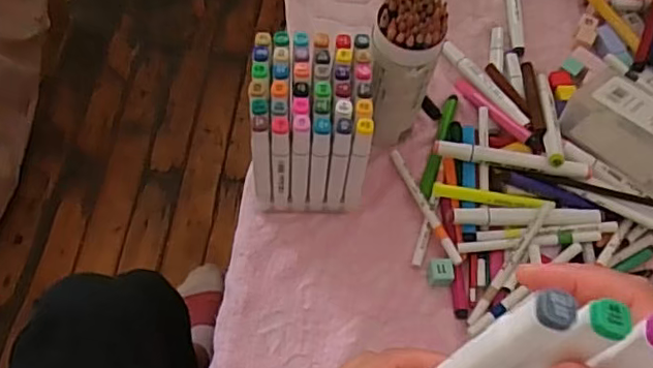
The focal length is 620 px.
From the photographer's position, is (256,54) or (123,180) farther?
(123,180)

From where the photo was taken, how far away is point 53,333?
517mm

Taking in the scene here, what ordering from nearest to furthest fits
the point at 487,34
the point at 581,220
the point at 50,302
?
the point at 50,302
the point at 581,220
the point at 487,34

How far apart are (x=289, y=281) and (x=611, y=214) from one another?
1.073 ft

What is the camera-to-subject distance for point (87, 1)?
4.730ft

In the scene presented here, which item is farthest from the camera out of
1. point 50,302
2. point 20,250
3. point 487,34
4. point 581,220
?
point 20,250

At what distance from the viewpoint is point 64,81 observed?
133.2 centimetres

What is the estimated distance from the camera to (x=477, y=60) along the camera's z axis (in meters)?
0.729

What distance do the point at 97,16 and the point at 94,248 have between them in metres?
0.570

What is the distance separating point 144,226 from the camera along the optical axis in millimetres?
1211

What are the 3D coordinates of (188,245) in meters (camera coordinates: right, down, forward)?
(-0.265, 0.118, 1.196)

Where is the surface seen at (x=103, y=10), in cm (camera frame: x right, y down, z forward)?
(-51.2, -39.8, 143.1)

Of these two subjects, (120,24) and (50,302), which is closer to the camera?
(50,302)

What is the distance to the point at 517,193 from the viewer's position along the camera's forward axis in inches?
24.69

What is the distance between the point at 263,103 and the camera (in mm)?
516

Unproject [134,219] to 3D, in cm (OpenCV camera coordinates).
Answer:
(-37.4, 7.0, 121.4)

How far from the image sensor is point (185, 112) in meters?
1.326

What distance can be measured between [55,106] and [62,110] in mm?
15

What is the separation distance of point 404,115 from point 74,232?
81.3 cm

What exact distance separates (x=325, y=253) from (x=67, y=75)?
3.152 ft

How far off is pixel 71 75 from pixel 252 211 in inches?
34.79

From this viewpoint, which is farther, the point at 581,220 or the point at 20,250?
the point at 20,250

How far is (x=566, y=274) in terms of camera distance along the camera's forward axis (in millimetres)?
249
